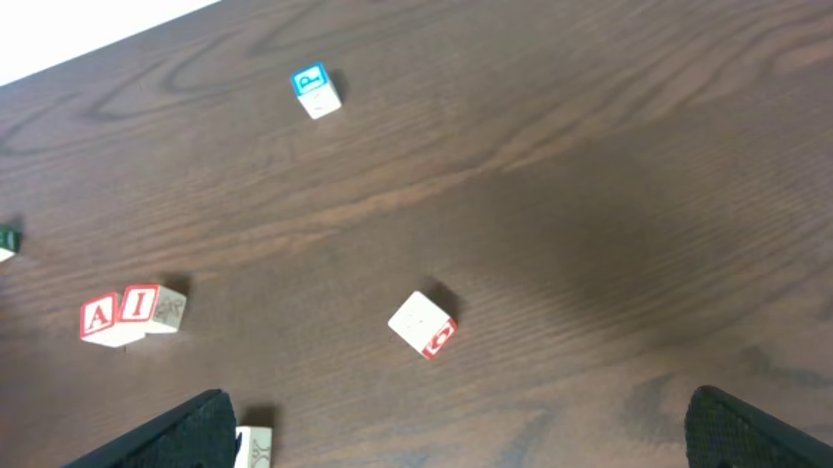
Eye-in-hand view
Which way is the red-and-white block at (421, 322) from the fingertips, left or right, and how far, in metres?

left 0.022 m

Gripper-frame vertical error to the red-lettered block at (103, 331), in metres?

down 0.124 m

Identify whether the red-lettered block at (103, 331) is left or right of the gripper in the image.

left

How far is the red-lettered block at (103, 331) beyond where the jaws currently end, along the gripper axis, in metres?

about 0.218 m

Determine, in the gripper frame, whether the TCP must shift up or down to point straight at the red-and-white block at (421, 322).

down

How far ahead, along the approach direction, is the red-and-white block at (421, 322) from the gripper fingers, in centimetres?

about 18.3 cm

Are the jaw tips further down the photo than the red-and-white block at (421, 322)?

yes

